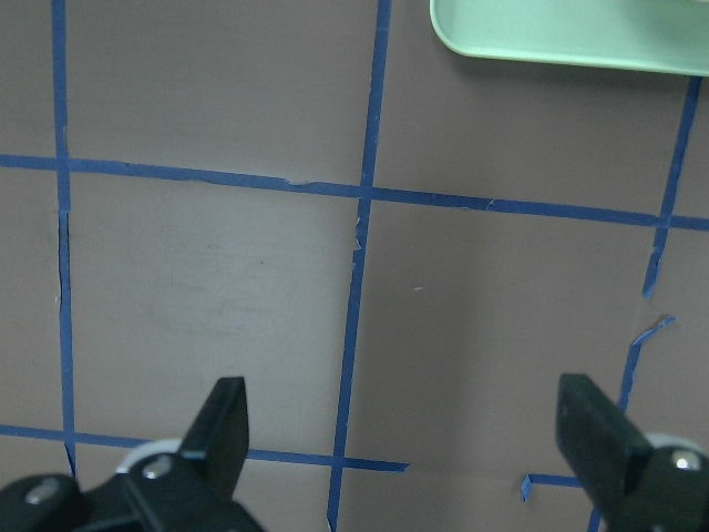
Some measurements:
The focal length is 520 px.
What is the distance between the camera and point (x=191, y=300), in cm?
It's 42.7 cm away.
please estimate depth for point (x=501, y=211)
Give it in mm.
Its depth is about 412 mm.
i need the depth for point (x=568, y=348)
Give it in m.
It's about 0.436 m away.
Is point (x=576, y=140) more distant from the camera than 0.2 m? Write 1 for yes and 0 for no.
1
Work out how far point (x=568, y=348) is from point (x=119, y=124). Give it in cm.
I get 40.4 cm.
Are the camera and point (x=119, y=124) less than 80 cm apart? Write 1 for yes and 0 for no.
1
